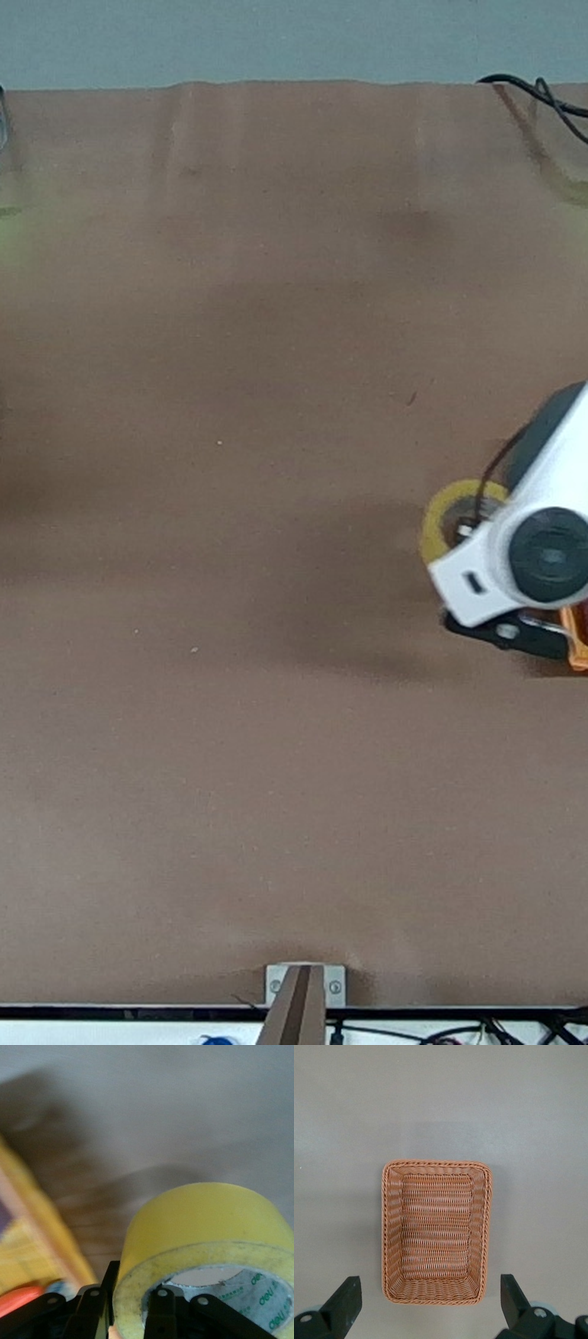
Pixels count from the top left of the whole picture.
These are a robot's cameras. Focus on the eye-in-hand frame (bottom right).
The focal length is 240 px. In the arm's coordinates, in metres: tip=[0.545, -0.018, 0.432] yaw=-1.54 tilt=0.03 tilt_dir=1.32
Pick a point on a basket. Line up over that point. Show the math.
Basket: at (436, 1232)
Where the gripper would land: (445, 1198)
Offset right in the picture ≈ -0.023 m
Offset up in the picture ≈ -0.085 m
Picture right, in the arm's axes = (cos(yaw), sin(yaw)) = (cos(-1.54), sin(-1.54)) = (0.031, -1.000)
Picture up, in the arm's axes = (-sin(yaw), cos(yaw)) = (1.000, 0.031)
Move = offset right * picture right + offset up * picture up = -0.023 * (0.031, -1.000) + (-0.085) * (1.000, 0.031) = (-0.086, 0.020) m
Goal = tip + move = (0.545, -0.018) + (-0.086, 0.020) = (0.459, 0.002) m
Length of the move = sqrt((-0.086)^2 + 0.020^2) = 0.088 m
Lined up before moving (within 0.02 m)? 0.088 >= 0.02, so no
